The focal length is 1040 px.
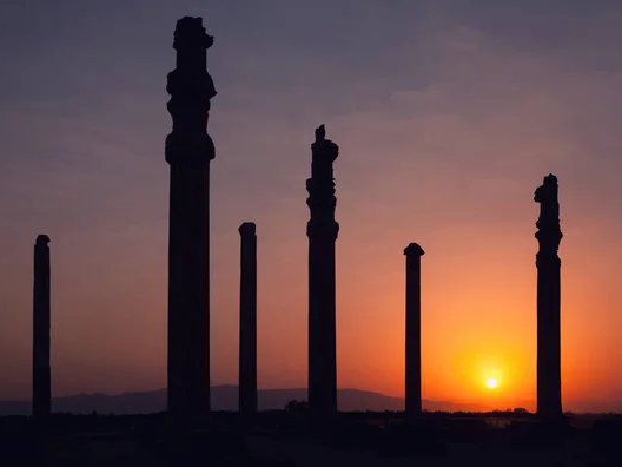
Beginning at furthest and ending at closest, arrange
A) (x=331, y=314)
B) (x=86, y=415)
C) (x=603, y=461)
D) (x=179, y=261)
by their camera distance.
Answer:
(x=86, y=415) → (x=331, y=314) → (x=603, y=461) → (x=179, y=261)

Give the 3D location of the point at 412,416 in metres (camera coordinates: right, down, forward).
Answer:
(3.37, 6.05, 34.20)

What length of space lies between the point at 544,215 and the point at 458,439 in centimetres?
744

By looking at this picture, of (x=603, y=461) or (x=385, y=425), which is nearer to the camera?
(x=603, y=461)

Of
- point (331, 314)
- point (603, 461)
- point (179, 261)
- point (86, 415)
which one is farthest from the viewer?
point (86, 415)

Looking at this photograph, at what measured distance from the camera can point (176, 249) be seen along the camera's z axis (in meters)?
20.2

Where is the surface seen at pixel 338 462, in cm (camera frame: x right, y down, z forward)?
(62, 514, 2325)

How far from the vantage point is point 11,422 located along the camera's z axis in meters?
29.6

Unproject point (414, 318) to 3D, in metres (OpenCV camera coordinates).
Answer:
(3.44, 2.85, 34.51)

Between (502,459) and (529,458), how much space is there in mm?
847

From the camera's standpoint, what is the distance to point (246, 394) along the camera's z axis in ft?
116

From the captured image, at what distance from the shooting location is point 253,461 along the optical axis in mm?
20039

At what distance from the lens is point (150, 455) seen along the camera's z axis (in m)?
21.9

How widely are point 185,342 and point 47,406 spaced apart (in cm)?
1650

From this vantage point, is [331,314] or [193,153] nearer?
[193,153]

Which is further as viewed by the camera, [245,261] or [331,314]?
[245,261]

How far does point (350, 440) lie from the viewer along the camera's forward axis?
87.9ft

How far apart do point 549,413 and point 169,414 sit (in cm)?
1582

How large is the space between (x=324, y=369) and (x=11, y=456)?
8826mm

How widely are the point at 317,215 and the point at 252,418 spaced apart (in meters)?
9.09

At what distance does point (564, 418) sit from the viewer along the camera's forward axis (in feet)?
106

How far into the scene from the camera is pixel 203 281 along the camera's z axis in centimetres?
2028

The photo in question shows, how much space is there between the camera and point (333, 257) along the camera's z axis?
28559mm
